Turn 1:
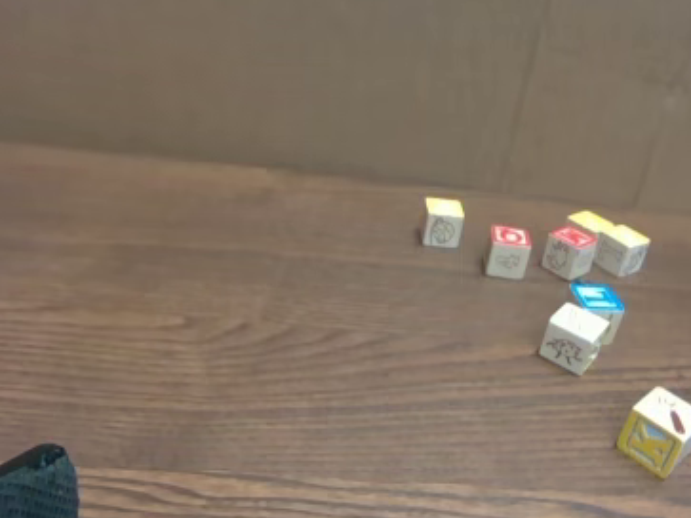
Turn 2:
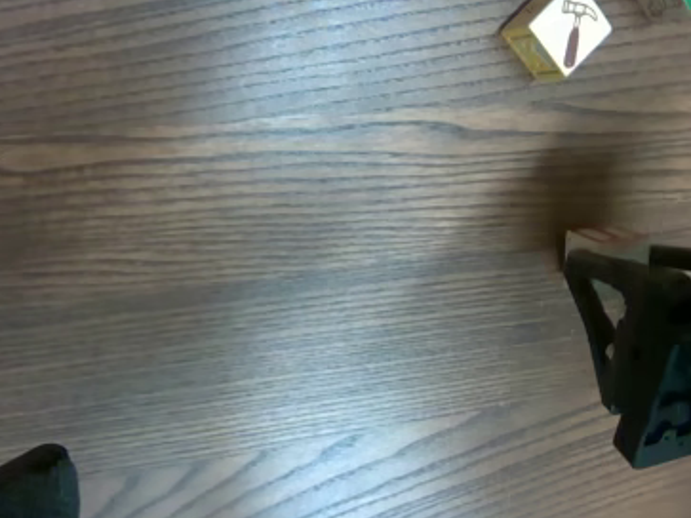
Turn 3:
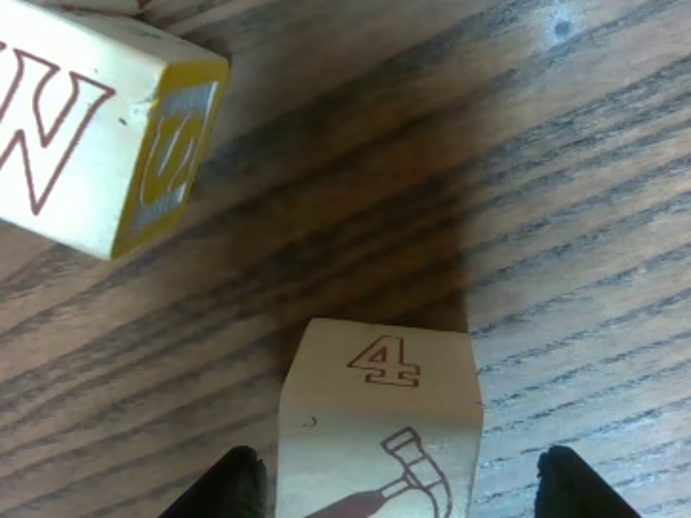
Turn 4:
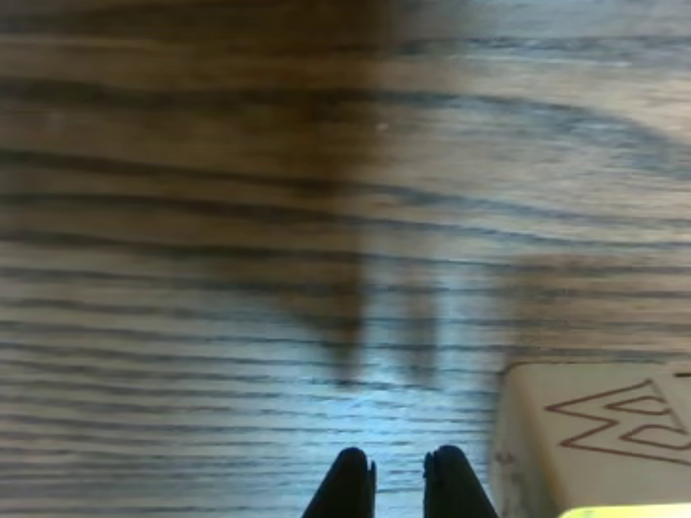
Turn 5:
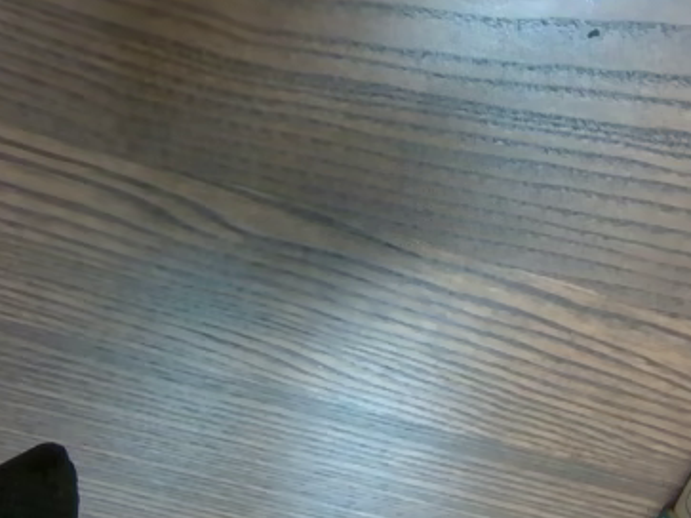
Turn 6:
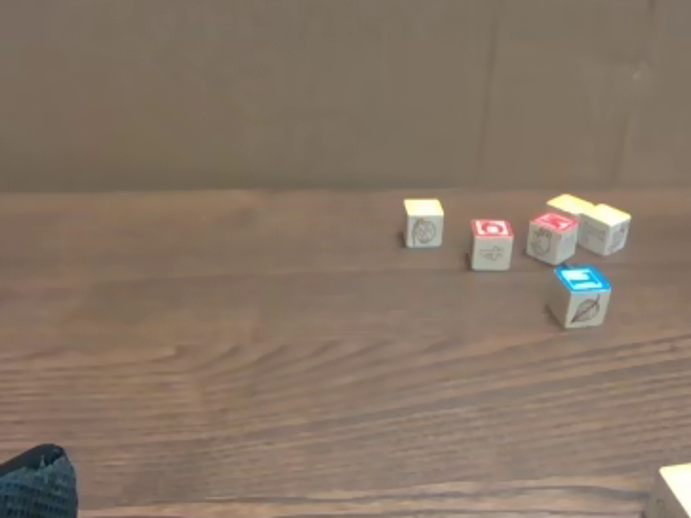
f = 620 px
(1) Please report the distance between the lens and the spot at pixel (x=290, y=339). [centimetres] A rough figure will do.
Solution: 40 cm
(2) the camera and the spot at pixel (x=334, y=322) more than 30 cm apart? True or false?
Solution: True
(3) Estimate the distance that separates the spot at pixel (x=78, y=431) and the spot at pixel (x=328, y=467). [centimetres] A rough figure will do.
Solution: 13 cm
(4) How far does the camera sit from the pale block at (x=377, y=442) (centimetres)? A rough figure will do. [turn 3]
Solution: 9 cm
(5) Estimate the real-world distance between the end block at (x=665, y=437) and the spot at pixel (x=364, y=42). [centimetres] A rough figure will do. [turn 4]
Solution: 7 cm
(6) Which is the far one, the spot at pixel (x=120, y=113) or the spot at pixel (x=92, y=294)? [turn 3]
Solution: The spot at pixel (x=92, y=294)
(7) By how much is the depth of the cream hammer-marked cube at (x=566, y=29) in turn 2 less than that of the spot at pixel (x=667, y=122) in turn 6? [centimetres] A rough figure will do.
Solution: 34 cm
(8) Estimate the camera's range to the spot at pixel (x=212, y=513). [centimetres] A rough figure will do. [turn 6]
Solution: 29 cm
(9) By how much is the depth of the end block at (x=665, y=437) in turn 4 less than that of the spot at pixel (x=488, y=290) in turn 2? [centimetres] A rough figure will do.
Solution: 23 cm
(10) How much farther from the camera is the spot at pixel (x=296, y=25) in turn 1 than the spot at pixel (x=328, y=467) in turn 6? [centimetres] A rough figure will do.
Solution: 25 cm
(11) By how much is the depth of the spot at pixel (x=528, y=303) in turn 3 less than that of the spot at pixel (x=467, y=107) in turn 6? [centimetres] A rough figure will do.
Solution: 47 cm
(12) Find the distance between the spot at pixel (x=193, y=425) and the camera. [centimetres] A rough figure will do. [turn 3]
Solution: 13 cm
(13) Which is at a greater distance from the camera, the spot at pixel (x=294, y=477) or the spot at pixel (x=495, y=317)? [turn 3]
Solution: The spot at pixel (x=495, y=317)
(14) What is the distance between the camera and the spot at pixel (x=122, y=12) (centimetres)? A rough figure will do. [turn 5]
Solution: 18 cm
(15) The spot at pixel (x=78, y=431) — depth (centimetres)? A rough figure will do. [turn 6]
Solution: 33 cm
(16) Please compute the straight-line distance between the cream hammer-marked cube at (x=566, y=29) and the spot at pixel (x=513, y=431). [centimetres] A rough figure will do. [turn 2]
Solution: 21 cm
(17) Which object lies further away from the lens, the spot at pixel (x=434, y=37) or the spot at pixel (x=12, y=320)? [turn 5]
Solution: The spot at pixel (x=12, y=320)
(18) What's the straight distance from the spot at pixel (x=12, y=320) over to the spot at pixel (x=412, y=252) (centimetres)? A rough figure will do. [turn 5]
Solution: 14 cm
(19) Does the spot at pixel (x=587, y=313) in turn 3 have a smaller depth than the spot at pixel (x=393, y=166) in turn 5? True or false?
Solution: True
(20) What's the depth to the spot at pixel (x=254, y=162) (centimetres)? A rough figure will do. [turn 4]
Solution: 9 cm
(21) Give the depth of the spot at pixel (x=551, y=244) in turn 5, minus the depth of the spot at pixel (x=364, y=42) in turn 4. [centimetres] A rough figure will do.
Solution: 13 cm
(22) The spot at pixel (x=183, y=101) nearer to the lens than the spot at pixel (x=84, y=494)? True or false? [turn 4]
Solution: True
